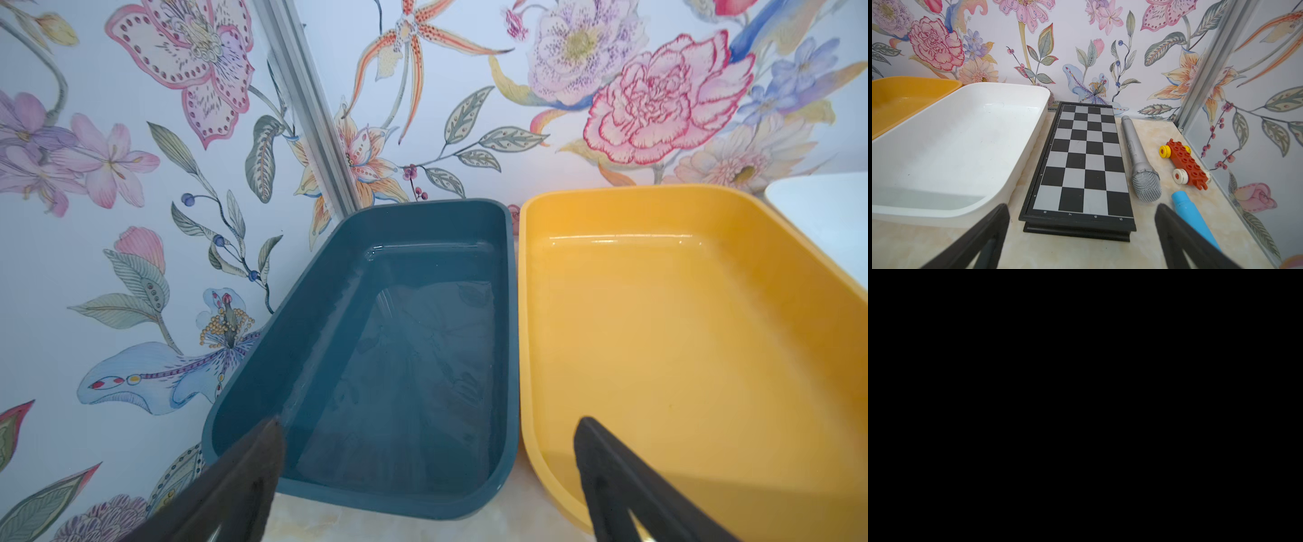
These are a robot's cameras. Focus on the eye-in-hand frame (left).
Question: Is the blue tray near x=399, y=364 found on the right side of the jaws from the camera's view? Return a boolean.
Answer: false

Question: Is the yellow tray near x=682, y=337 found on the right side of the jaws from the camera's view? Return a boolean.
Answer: true

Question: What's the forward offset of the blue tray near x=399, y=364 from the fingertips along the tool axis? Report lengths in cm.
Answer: about 19cm

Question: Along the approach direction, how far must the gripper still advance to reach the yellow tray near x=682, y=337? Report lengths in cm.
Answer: about 17cm

